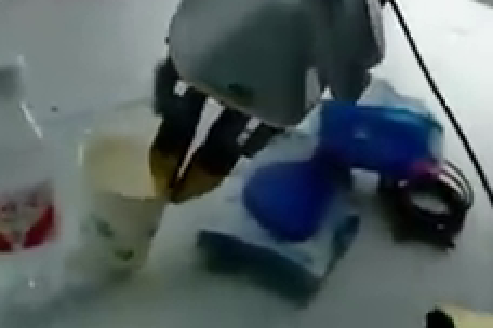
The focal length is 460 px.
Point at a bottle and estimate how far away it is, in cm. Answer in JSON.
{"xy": [9, 156], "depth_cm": 23.6}
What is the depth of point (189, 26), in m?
0.20
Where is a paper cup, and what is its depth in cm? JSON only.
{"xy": [124, 210], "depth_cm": 28.8}
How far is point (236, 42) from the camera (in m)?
0.19
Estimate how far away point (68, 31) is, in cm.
74.9
